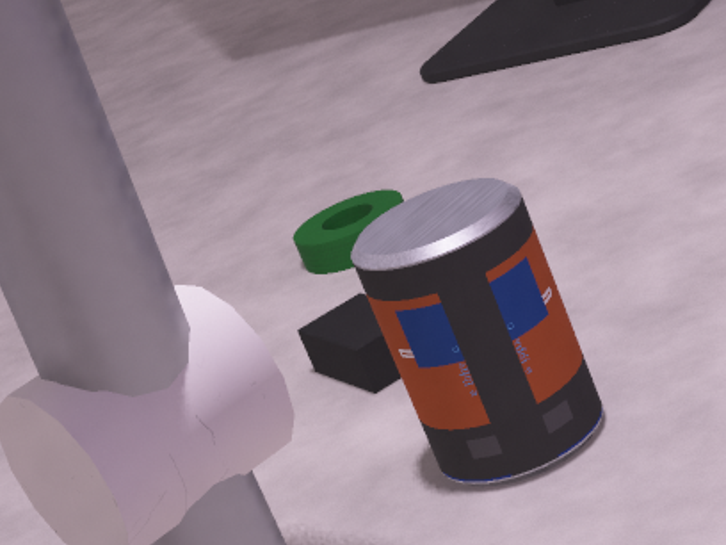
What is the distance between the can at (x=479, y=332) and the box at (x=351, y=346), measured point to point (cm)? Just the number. 17.3
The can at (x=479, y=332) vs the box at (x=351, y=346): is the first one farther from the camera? no
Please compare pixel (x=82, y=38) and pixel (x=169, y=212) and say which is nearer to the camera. pixel (x=169, y=212)
